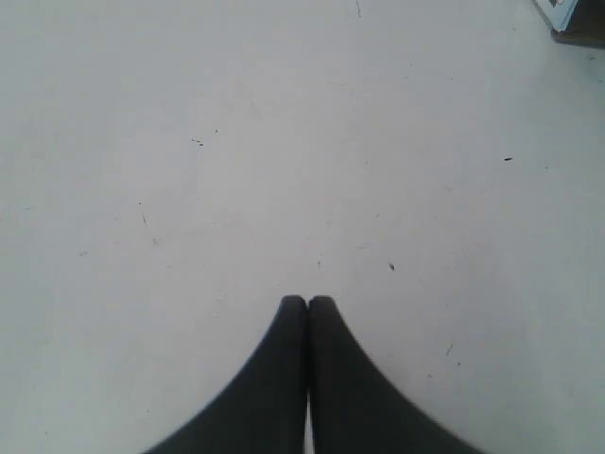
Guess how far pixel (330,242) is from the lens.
28.3 centimetres
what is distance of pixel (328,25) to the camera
45.1 centimetres
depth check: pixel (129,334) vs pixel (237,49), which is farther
pixel (237,49)
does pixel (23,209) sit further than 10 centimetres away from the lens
yep
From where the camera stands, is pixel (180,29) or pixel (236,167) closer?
pixel (236,167)
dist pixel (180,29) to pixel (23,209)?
22.6 centimetres
